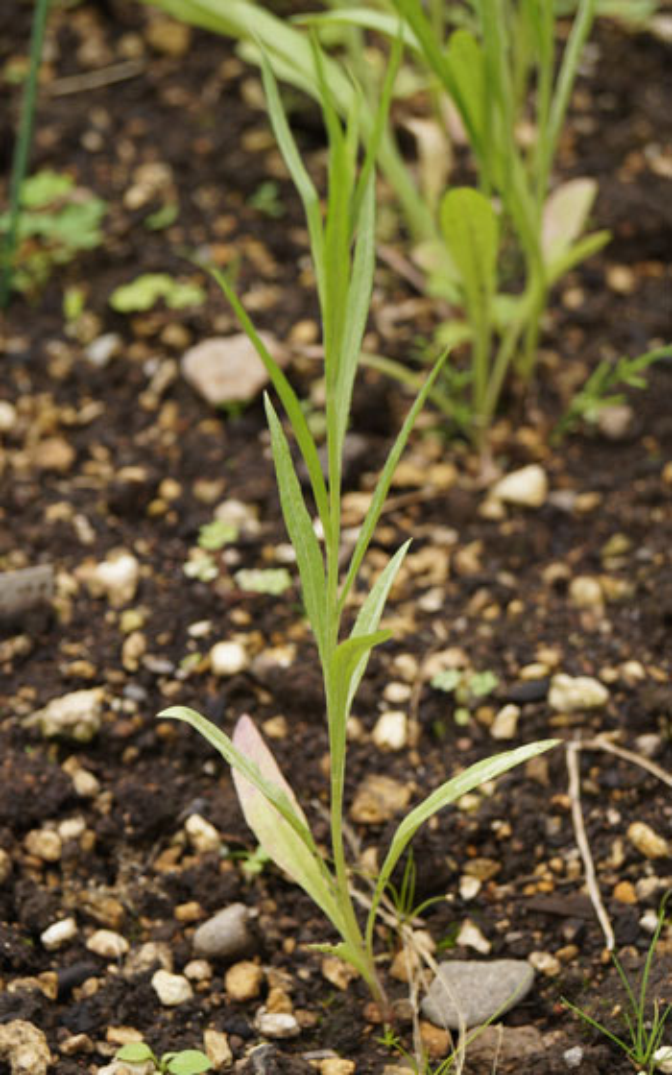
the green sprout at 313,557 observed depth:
505 mm
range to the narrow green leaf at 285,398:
485 mm
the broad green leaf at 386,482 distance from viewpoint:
495 mm
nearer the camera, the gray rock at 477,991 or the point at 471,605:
the gray rock at 477,991
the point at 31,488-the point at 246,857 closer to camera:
the point at 246,857
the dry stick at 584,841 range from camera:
581 mm
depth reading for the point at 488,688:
623 mm
